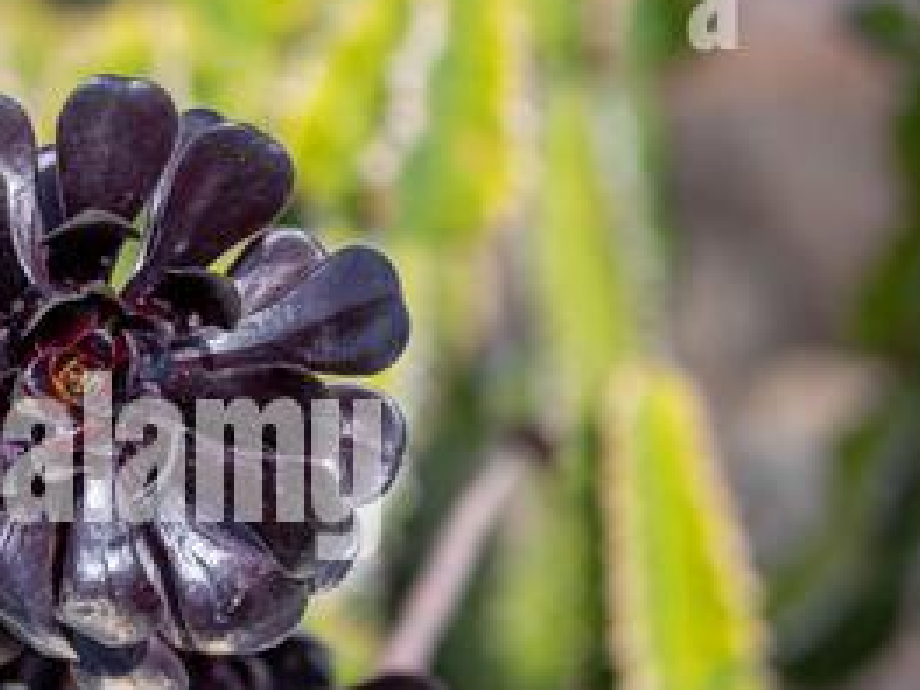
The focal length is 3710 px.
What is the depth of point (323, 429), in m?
0.890
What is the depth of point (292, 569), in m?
0.886
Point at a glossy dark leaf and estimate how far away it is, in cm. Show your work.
Location: (323, 320)
Edge pixels: (180, 355), (400, 299)
Apparent size = √((400 - 180)² + (355 - 299)²) = 227 px
Physical size ≈ 5.5 cm
Depth = focal length · physical size / apparent size = 3710 · 5.5 / 227 = 89.9 cm
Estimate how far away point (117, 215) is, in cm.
88.7
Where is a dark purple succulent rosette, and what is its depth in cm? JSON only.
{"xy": [57, 330], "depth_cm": 87.5}
